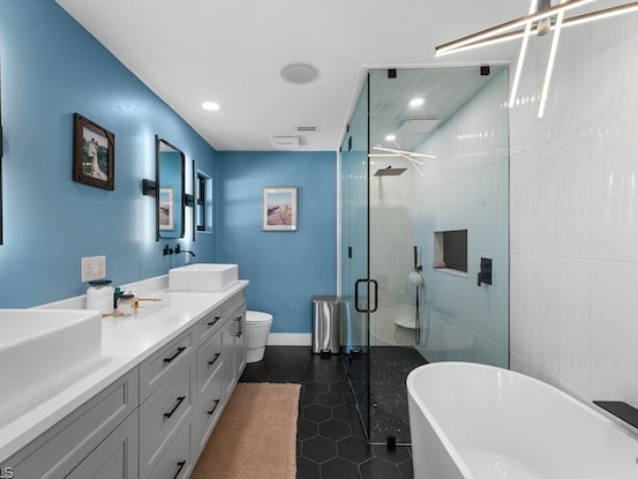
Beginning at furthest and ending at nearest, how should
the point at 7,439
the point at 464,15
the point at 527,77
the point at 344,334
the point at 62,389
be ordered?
1. the point at 344,334
2. the point at 527,77
3. the point at 464,15
4. the point at 62,389
5. the point at 7,439

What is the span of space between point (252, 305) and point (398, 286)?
2.21 meters

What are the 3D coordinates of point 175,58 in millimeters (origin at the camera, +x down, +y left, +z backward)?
(-1096, 871, -1864)

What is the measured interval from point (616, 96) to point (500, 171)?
2.47ft

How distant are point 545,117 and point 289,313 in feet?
10.0

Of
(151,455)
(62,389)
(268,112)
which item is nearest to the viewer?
(62,389)

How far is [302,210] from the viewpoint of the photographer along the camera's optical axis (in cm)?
389

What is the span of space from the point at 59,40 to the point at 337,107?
183 cm

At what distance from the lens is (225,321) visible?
2.25m

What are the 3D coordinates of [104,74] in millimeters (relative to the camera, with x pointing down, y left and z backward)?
(-945, 1234, -1742)

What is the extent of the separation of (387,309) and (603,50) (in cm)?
167

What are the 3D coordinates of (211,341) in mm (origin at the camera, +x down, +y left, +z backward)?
(636, 677, -1930)

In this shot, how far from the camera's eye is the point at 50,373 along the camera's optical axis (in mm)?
792

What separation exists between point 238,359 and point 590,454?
2.21 metres

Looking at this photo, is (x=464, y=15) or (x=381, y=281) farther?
(x=381, y=281)

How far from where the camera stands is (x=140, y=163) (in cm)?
212

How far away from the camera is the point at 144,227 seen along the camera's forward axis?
7.11 feet

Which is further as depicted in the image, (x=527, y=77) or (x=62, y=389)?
(x=527, y=77)

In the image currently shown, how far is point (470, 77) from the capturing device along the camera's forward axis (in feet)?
6.89

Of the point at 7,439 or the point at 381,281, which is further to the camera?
the point at 381,281

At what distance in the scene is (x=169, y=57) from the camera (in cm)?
185

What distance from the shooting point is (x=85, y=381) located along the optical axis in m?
0.87

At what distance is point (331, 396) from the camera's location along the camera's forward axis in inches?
102
